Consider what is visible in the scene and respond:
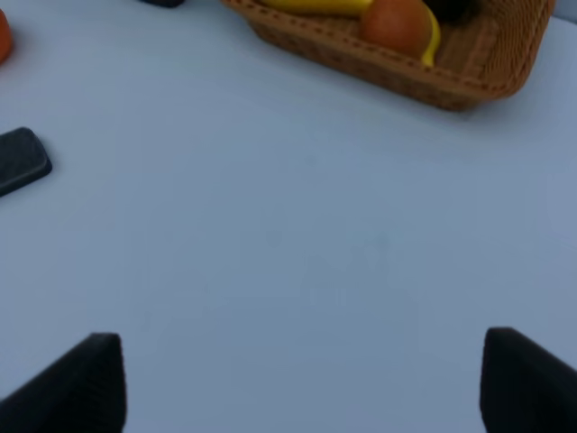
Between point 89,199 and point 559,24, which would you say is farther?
point 559,24

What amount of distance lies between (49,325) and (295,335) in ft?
0.620

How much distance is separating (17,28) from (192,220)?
11.76 inches

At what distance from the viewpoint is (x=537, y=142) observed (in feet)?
1.682

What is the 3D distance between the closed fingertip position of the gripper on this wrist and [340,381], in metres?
0.300

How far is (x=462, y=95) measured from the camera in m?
0.462

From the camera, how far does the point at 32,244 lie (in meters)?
0.453

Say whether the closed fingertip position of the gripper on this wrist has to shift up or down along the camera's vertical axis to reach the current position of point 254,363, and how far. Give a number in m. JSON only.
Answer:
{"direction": "down", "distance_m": 0.077}

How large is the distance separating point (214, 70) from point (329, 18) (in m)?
0.129

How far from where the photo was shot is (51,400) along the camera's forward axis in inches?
3.41

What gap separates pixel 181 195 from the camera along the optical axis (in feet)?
1.569

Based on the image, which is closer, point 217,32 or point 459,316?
point 459,316

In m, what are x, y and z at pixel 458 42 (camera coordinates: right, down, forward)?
(0.171, -0.177, 0.547)

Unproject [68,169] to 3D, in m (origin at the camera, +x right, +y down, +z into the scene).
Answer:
(-0.195, -0.046, 0.489)

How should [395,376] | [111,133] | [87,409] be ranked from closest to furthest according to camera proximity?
[87,409]
[395,376]
[111,133]

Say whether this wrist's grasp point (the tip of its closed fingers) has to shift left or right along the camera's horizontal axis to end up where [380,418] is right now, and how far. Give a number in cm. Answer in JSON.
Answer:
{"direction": "right", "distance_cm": 6.3}

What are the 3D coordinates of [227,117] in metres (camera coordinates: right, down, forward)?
(-0.057, -0.098, 0.519)

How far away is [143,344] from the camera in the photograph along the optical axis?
415 millimetres

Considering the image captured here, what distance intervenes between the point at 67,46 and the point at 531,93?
0.467 meters

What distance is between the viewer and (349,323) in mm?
425

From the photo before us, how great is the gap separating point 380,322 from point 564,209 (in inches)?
7.82

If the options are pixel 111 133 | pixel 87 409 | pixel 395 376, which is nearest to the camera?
pixel 87 409

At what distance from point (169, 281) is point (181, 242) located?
0.036 metres

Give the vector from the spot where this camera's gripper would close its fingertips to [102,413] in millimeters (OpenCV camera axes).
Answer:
(-40, 6, -15)

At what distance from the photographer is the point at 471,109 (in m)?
0.529

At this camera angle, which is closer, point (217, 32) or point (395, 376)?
point (395, 376)

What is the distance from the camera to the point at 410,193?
1.586 ft
